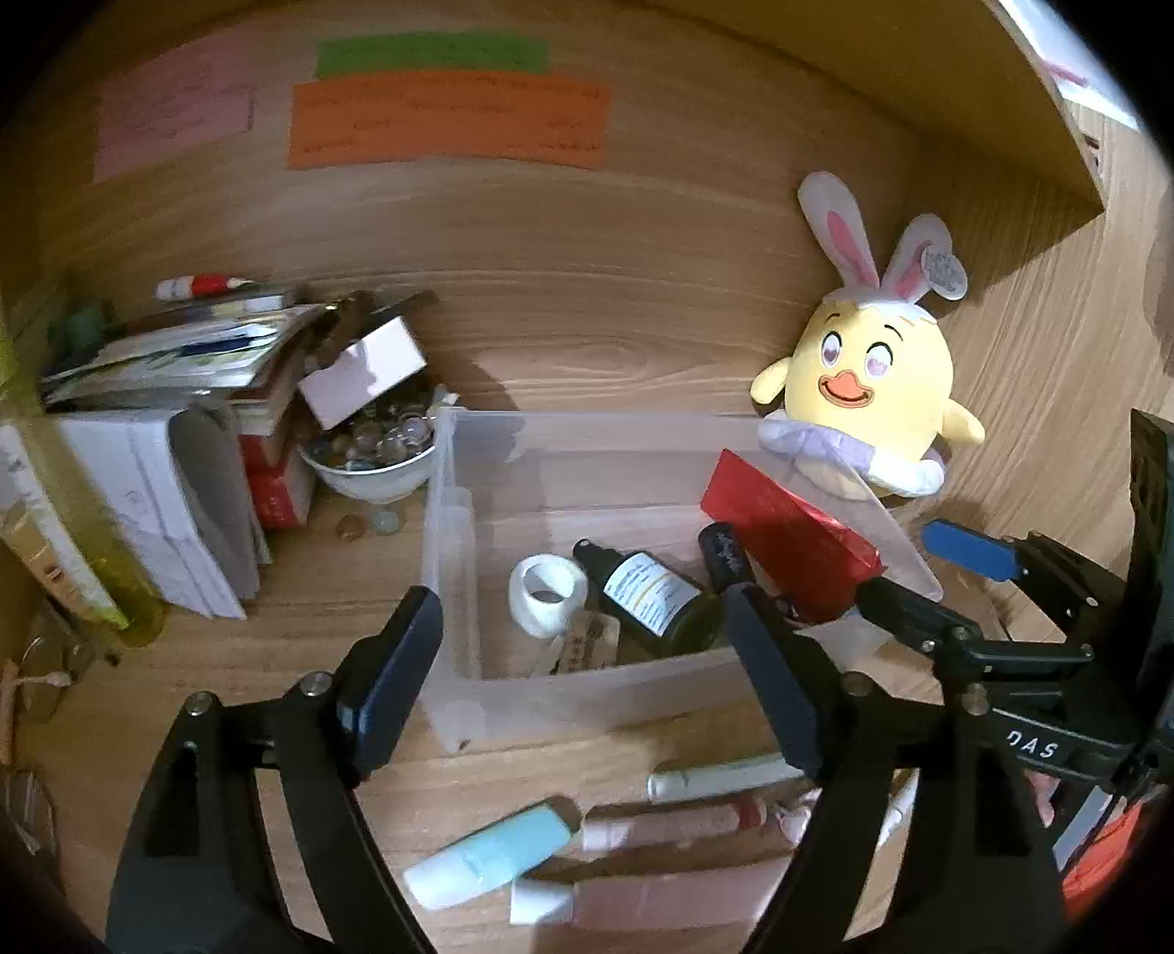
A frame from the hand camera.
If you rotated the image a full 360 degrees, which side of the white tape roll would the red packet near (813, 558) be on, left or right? right
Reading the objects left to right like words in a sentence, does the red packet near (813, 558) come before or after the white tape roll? after
